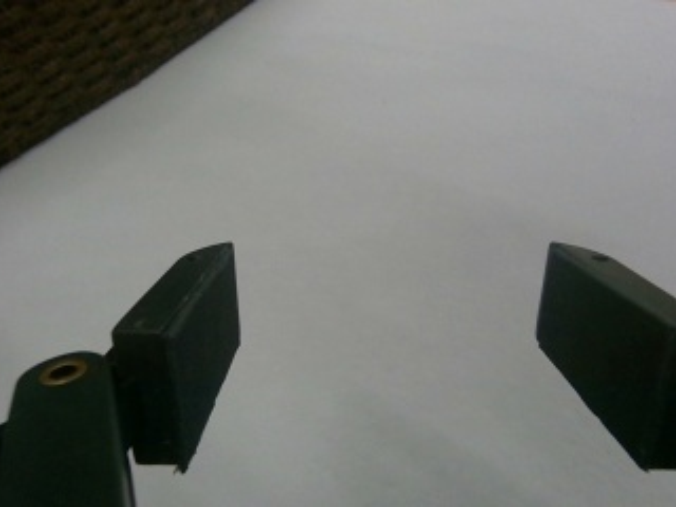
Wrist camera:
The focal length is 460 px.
- closest between the surface at column 157, row 237 and the basket at column 3, row 85: The surface at column 157, row 237.
- the surface at column 472, row 339 distance from lens: 18 cm.
- distance from the surface at column 298, row 465 to the basket at column 3, row 85: 31 cm.
- the surface at column 668, row 36 distance from the surface at column 199, row 104: 31 cm.
- proximity winner the surface at column 298, row 465 vs the surface at column 436, row 45: The surface at column 298, row 465.
